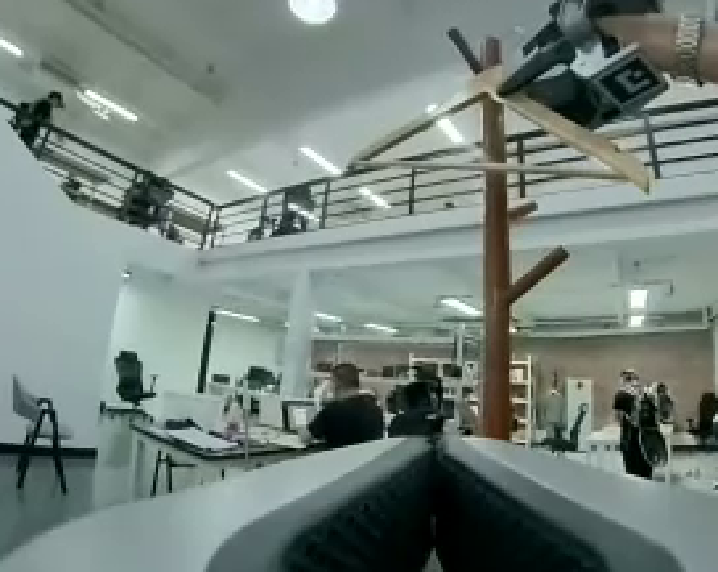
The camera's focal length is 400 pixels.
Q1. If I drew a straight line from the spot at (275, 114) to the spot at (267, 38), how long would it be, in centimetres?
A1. 171.6 centimetres

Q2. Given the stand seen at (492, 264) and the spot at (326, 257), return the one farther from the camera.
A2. The spot at (326, 257)

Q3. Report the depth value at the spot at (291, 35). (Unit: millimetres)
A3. 5353 millimetres

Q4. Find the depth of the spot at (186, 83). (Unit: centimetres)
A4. 641.2 centimetres

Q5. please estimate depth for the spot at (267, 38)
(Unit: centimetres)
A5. 542.2 centimetres

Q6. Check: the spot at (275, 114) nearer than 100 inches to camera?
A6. No

